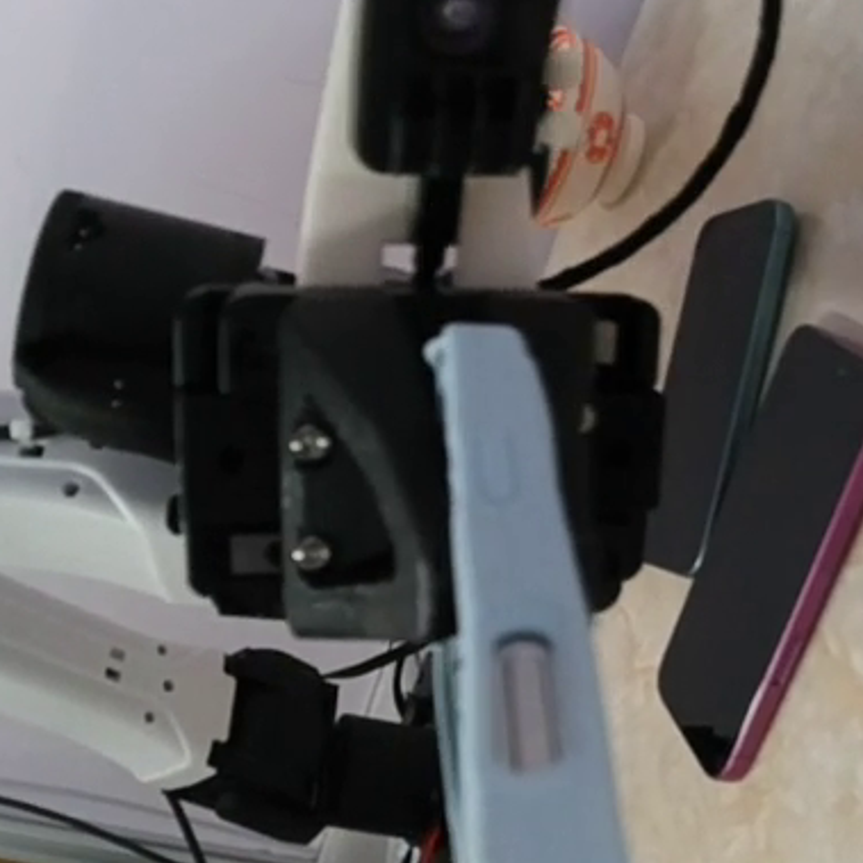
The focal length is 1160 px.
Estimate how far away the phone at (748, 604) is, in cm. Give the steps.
True size ≈ 14.4 cm
Edge pixels: (689, 743), (859, 350)
Size in the image = √((859 - 689)² + (743 - 350)²) = 428 px
Distance = focal length · true size / size in the image = 1160 · 14.4 / 428 = 39.0 cm
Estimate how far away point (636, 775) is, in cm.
44.3
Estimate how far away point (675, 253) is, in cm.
52.9
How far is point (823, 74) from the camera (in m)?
0.435
